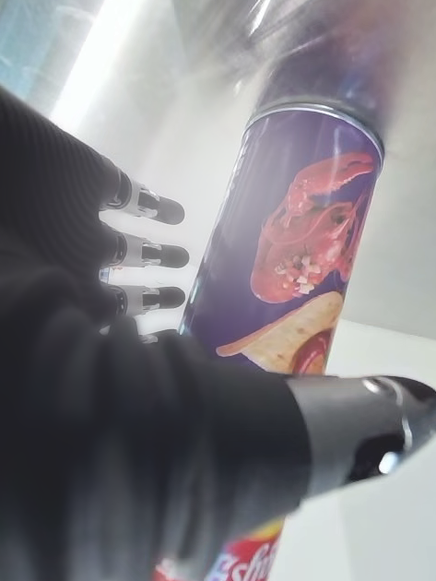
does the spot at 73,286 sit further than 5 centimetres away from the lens Yes
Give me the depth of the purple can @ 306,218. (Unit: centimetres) Roughly 14.5 centimetres
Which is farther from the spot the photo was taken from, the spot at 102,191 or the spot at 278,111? The spot at 278,111
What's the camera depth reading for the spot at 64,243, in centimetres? Roughly 7.6 centimetres
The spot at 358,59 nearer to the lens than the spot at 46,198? No
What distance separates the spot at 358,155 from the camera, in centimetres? Roughly 15.7 centimetres
